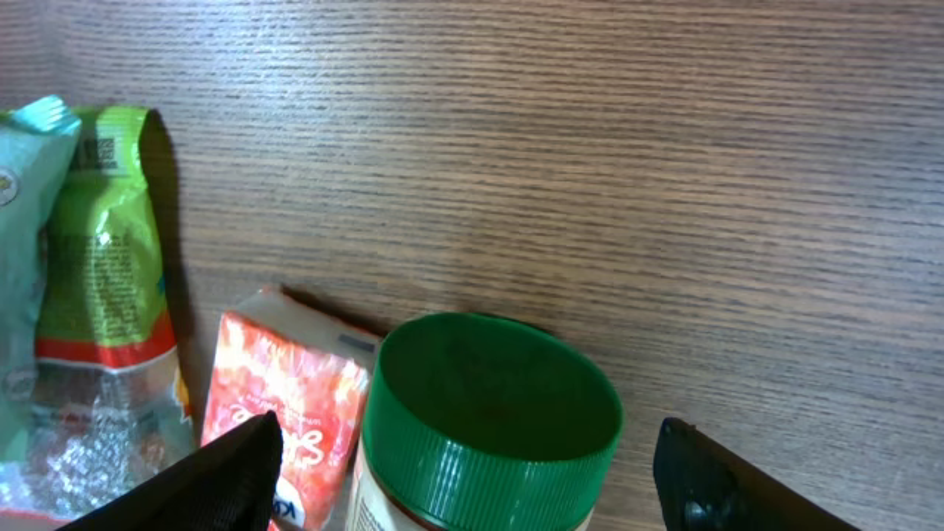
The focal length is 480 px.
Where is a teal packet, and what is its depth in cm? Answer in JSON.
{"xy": [40, 127], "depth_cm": 15.1}
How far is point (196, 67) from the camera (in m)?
0.153
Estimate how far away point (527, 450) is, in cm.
9.9
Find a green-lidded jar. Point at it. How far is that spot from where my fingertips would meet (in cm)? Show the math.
Where the fingertips would meet: at (466, 439), depth: about 9.5 cm
Green-lidded jar: at (493, 418), depth: about 10.5 cm
Ahead = object depth - fingertip depth = 10.5 - 9.5 = 1.0 cm
Right of the fingertips: about 0.6 cm
Down from the fingertips: about -0.1 cm
Total distance = sqrt(ahead^2 + right^2 + down^2) = sqrt(1.0^2 + 0.6^2 + (-0.1)^2) = 1.2 cm
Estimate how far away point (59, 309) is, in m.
0.168
